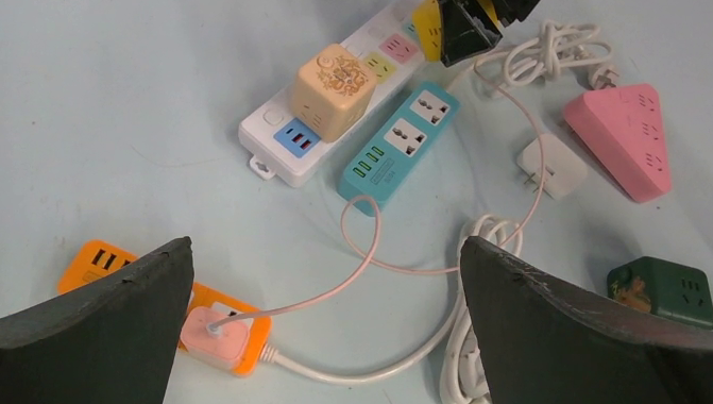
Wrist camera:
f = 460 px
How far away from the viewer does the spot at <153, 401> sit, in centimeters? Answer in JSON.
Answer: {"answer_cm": 11}
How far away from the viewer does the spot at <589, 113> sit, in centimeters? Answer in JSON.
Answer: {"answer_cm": 50}
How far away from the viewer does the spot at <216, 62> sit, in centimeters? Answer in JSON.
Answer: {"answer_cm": 48}
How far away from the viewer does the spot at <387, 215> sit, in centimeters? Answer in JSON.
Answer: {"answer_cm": 44}
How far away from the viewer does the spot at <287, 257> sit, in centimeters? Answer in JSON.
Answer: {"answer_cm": 40}
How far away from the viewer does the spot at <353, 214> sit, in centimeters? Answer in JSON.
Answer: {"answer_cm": 44}
